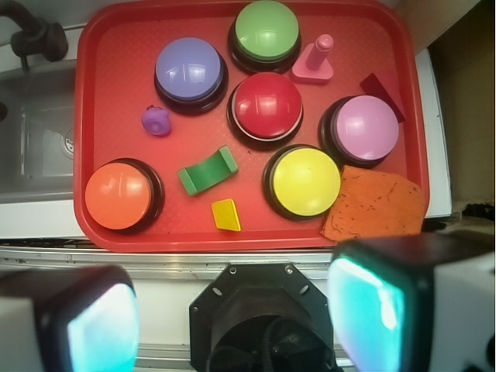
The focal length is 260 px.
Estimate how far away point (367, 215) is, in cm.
27.6
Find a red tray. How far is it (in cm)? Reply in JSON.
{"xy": [117, 23], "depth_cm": 30.5}
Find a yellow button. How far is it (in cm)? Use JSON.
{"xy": [306, 182], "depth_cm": 26.4}
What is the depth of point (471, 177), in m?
0.29
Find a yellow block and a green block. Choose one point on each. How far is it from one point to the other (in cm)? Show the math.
Yellow block: pixel (226, 215), depth ≈ 25.9 cm
Green block: pixel (207, 171), depth ≈ 28.8 cm
Gap in the image plane ≈ 5.1 cm
Depth gap = 28.8 - 25.9 = 2.9 cm
Distance = √(gap in the image plane² + depth gap²) = √(5.1² + 2.9²) = 5.9 cm
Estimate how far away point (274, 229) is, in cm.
29.7
